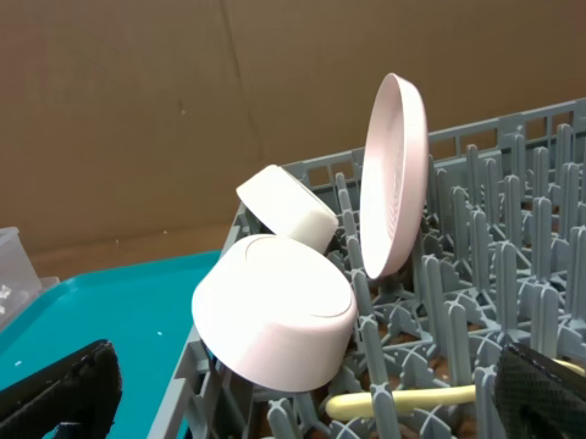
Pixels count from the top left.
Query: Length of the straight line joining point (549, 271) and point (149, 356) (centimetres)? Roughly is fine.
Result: Approx. 39 cm.
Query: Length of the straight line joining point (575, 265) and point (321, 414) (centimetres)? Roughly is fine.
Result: Approx. 21 cm.
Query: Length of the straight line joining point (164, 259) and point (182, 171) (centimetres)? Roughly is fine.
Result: Approx. 15 cm.
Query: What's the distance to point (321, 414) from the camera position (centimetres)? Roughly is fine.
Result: Approx. 28 cm.
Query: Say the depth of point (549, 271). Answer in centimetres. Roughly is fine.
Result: Approx. 34 cm.
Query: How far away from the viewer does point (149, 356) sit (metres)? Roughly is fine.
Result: Approx. 0.41 m.
